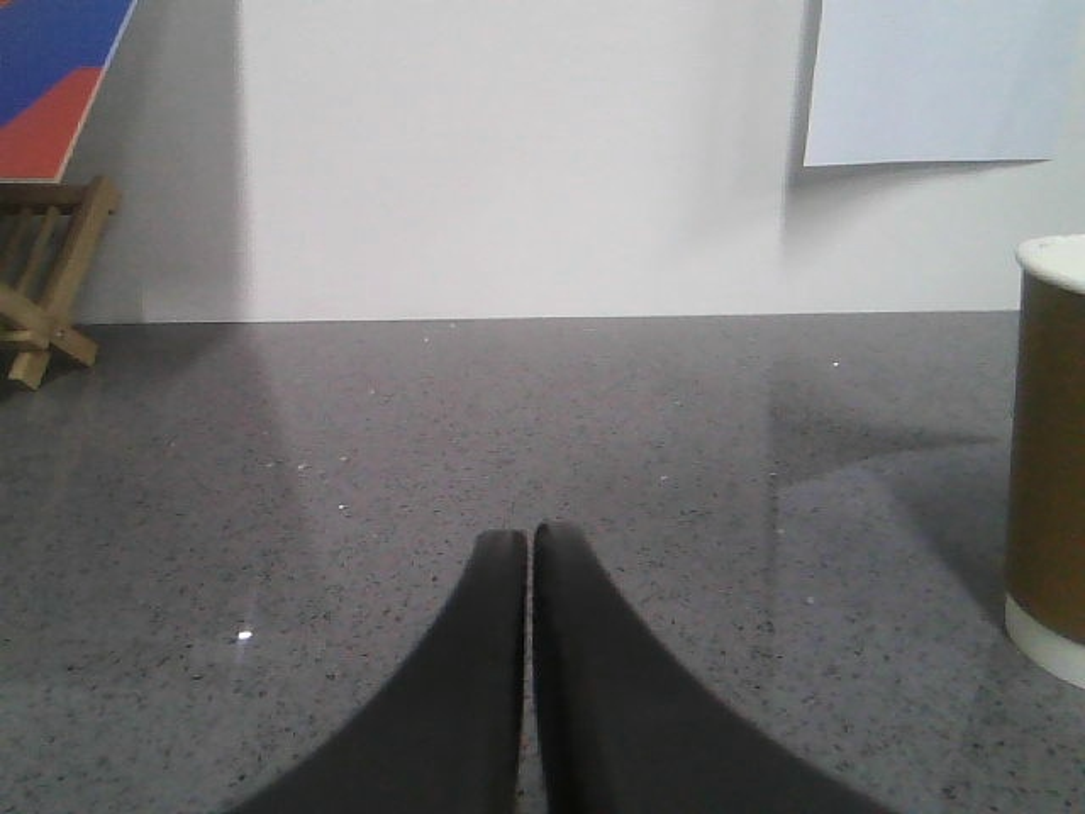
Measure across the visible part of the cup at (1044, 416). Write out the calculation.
Real size ≈ 13.7 cm
Edge pixels: (1044, 238), (1044, 669)
Apparent size = 669 − 238 = 431 px
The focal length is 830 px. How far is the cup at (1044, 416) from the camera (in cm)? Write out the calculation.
Distance from the camera = focal length × real size ÷ apparent size = 830 × 13.7 ÷ 431 = 26.4 cm
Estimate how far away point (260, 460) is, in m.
0.408
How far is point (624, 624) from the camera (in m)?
0.089
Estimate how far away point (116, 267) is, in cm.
65.0
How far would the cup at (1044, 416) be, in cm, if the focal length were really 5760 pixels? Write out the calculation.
Distance from the camera = focal length × real size ÷ apparent size = 5760 × 13.7 ÷ 431 = 183.1 cm
